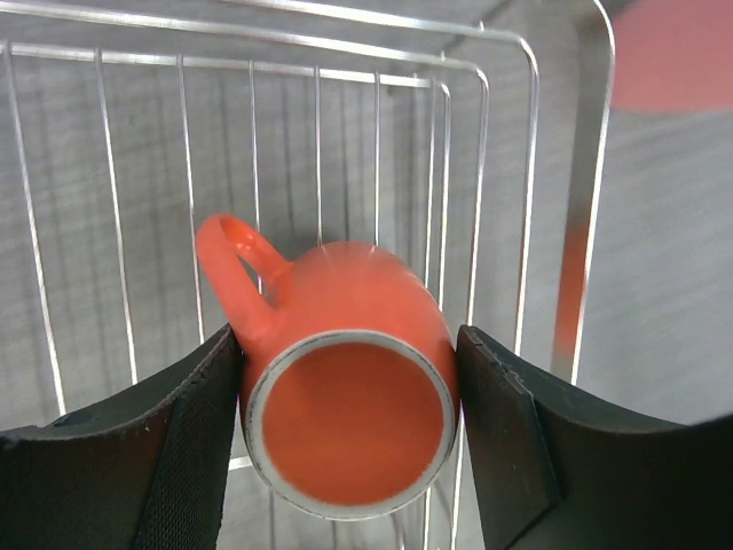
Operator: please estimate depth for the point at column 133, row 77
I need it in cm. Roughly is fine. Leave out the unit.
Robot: 21
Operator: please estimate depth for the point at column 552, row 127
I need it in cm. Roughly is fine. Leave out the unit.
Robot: 28
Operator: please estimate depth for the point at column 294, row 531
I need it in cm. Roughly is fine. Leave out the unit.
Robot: 28
